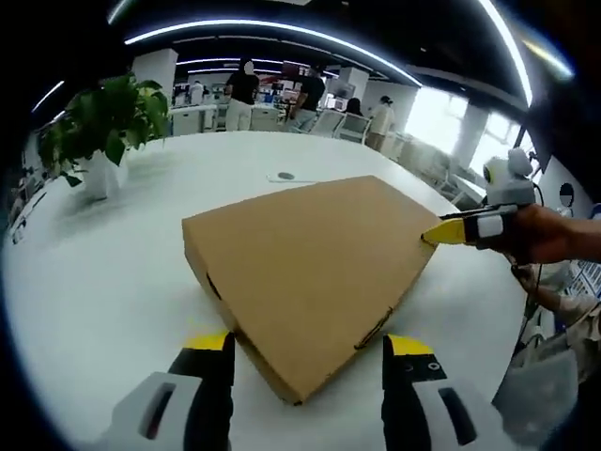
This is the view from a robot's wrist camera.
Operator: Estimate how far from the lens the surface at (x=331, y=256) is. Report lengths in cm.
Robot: 13.3 cm
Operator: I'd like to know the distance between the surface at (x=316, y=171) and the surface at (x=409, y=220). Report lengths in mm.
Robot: 364 mm
